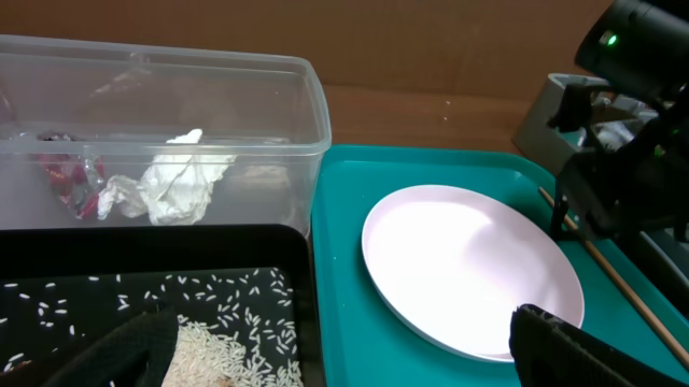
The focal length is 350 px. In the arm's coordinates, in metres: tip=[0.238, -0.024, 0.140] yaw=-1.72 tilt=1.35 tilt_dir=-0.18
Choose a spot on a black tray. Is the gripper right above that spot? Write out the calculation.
Black tray: at (109, 282)
Going straight down, the gripper lands: below the image
Offset right in the image ≈ -0.153 m
Offset up in the image ≈ 0.104 m
Image right, in the arm's axes = (cos(yaw), sin(yaw)) = (cos(-1.72), sin(-1.72)) = (-0.149, -0.989)
Image up, in the arm's axes = (-sin(yaw), cos(yaw)) = (0.989, -0.149)
Move = offset right * image right + offset up * image up = -0.153 * (-0.149, -0.989) + 0.104 * (0.989, -0.149) = (0.126, 0.136) m
Target = tip + move = (0.238, -0.024) + (0.126, 0.136) = (0.364, 0.112) m
Length of the move = sqrt(0.126^2 + 0.136^2) = 0.185 m
Lined up (within 0.02 m)? 0.185 >= 0.02, so no
